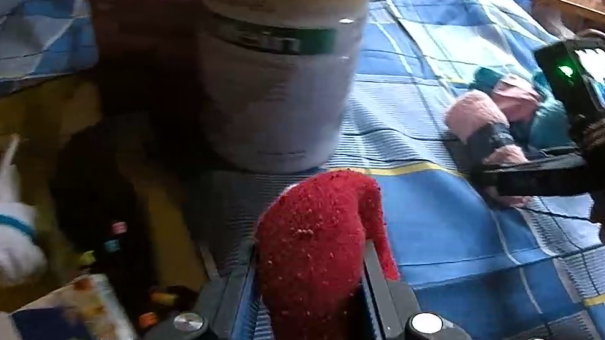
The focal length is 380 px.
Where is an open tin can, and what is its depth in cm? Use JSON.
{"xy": [286, 43], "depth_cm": 22.1}
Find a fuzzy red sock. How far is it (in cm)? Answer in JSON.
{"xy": [323, 311], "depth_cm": 9.0}
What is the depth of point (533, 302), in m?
0.22
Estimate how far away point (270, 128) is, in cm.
26.4
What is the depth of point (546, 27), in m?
0.98
